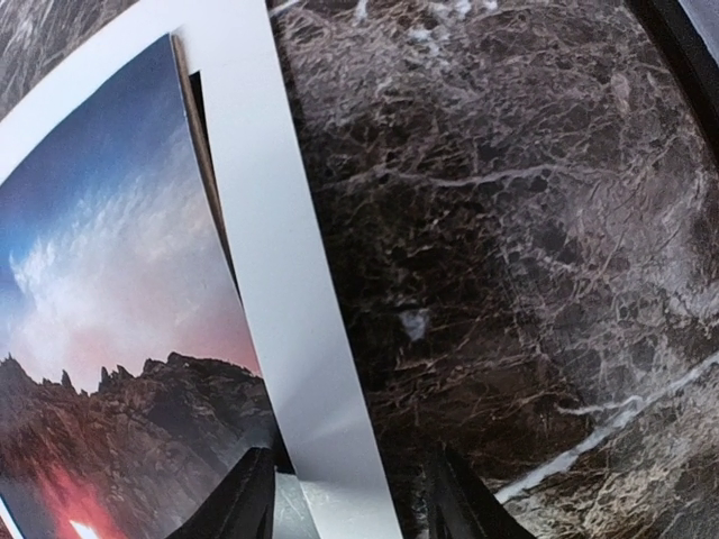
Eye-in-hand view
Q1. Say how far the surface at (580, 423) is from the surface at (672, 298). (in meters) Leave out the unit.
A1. 0.043

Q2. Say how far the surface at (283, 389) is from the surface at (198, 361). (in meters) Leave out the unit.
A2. 0.027

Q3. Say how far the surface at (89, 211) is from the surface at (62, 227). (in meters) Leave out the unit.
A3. 0.018

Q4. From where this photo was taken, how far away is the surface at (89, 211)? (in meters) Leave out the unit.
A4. 0.110

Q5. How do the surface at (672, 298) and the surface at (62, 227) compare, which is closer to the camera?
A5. surface at (672, 298)

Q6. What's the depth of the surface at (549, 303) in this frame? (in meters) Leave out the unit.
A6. 0.086

